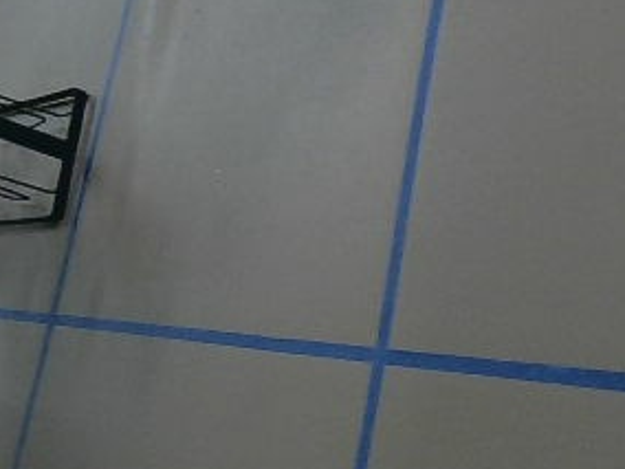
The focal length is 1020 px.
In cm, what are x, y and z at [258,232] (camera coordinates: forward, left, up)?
(70.9, 3.8, 0.2)

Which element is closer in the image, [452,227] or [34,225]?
[452,227]

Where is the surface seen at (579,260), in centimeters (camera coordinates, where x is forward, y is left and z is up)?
(53.7, -13.9, -1.4)

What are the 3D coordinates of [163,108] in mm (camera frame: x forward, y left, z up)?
(822, 121, 102)

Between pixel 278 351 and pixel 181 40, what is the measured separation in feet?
0.998

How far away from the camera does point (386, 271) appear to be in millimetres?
609

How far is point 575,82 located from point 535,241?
0.301 ft

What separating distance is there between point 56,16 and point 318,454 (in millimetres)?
555

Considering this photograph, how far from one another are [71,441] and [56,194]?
217 mm

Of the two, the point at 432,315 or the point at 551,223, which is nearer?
the point at 551,223

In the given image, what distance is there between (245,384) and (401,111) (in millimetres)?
207

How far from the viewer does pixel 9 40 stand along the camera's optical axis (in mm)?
1011

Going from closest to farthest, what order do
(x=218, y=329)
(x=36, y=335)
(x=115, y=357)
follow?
(x=218, y=329) < (x=115, y=357) < (x=36, y=335)

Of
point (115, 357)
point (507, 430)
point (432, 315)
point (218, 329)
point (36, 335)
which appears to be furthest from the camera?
point (36, 335)

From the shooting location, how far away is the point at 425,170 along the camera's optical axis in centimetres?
62.8

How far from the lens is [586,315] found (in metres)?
0.525

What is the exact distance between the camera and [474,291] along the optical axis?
1.897ft

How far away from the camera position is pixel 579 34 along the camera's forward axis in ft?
1.896

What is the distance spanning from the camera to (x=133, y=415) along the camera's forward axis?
0.746m

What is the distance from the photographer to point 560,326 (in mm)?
533

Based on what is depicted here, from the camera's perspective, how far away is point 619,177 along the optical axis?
0.535m

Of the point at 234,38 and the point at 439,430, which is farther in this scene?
the point at 234,38

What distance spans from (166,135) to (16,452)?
28.9 cm
